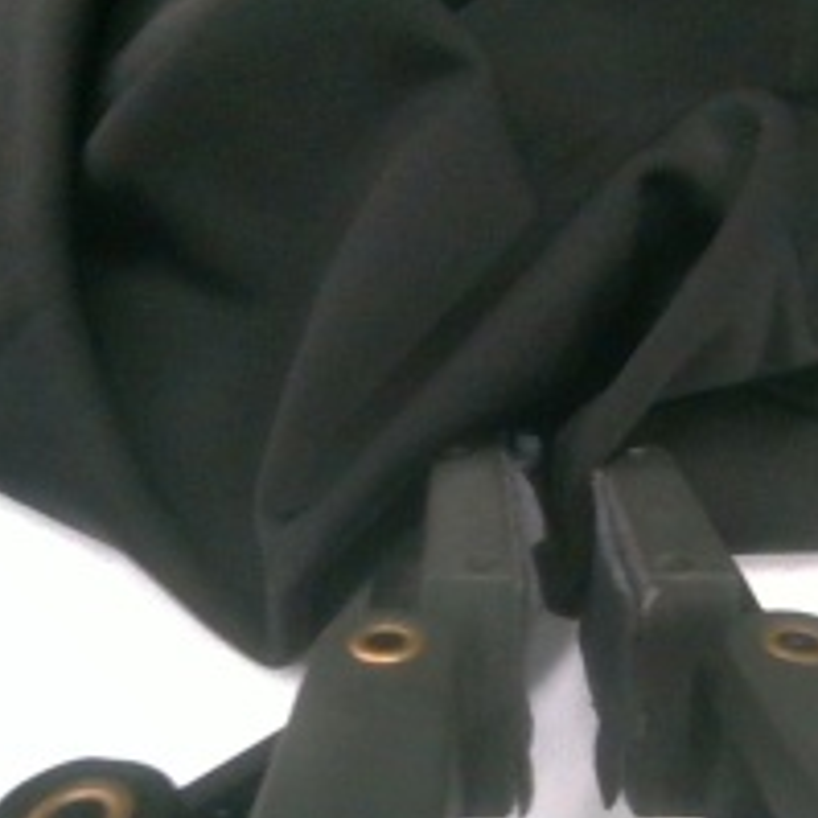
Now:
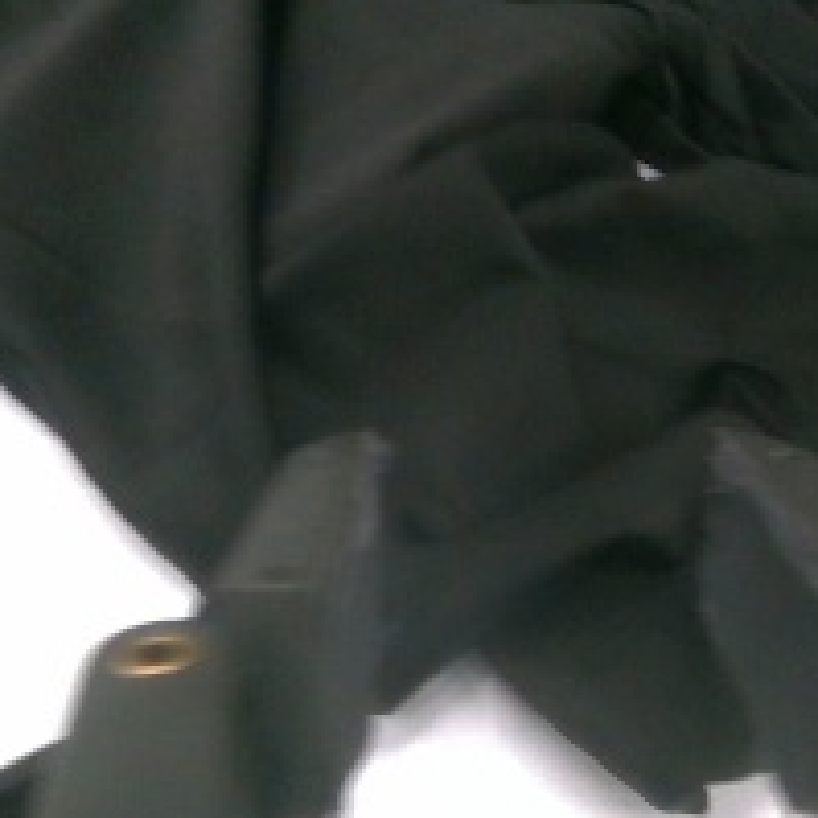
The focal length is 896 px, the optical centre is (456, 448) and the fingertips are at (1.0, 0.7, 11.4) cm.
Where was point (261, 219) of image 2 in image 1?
[97, 66]
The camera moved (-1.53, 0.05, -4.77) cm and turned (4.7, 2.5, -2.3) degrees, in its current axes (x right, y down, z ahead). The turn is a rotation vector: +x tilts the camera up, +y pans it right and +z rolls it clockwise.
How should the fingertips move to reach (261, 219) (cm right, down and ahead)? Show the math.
Same point in image 1: (97, 66)
Lens distortion: small
Corrected for the turn = (97, 66) rotated by (-4.7, -2.5, 2.3) degrees = (77, 130)
Disparity in x = 77 − 261 = -184 px
Pixels from centre = 77 − 456 = -379 px
Depth = (focal length × move right − pixels from centre × move ahead) / disparity = (896 × (-1.53) − (-379) × (-4.77)) / (-184) = (-1370.88 − 1807.83) / (-184) = -3178.71 / (-184) = 17.3 cm
Right of the camera = (x − centre x) × depth / focal length = (261 − 456) × 17.3 / 896 = -3.8 cm
Down from the camera = (y − centre y) × depth / focal length = (219 − 448) × 17.3 / 896 = -4.4 cm
From the fingertips = (right, down, depth) − fingertips = (-3.8, -4.4, 17.3) − (1.0, 0.7, 11.4) = (-4.8, -5.1, 5.9) cm
Between the fingers? no
